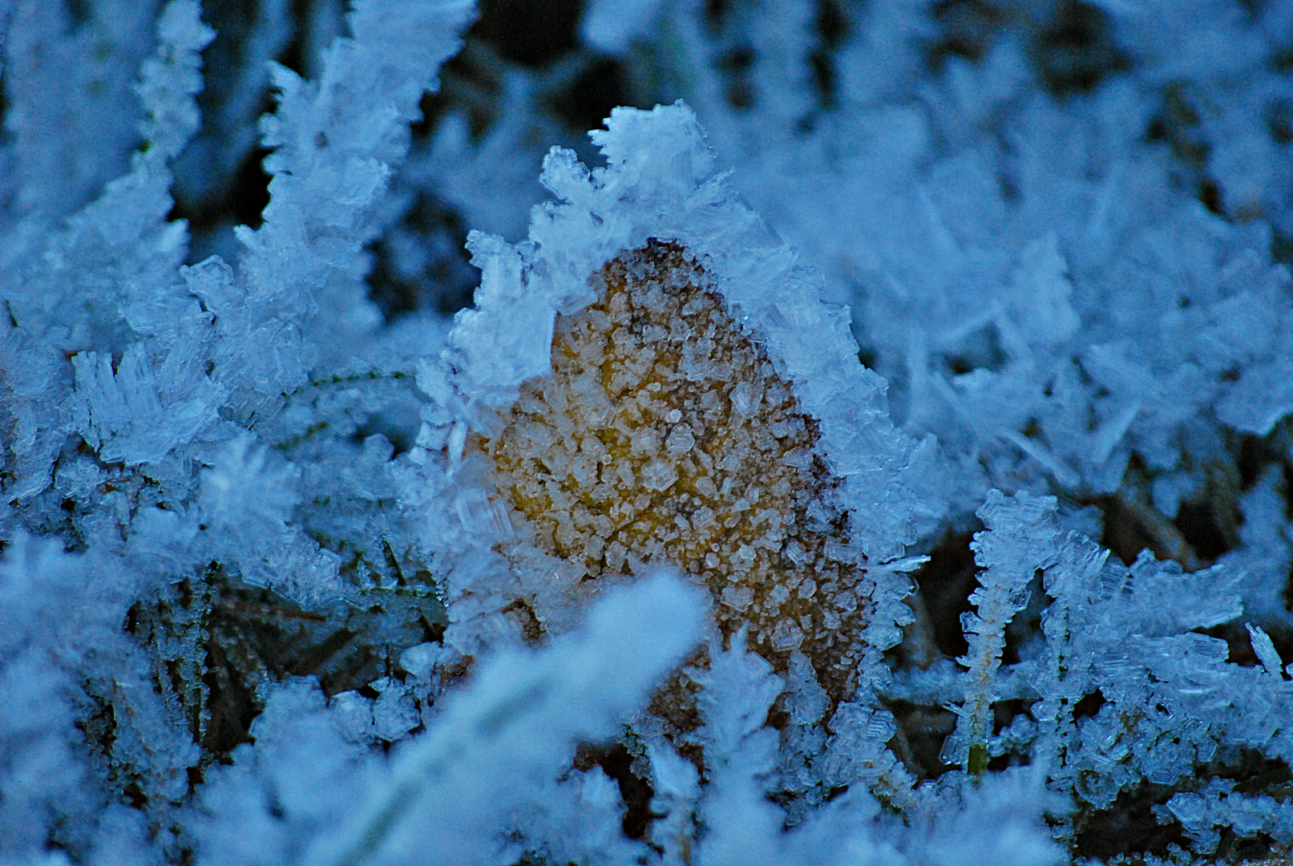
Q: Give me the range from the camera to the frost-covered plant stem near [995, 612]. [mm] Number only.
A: 101
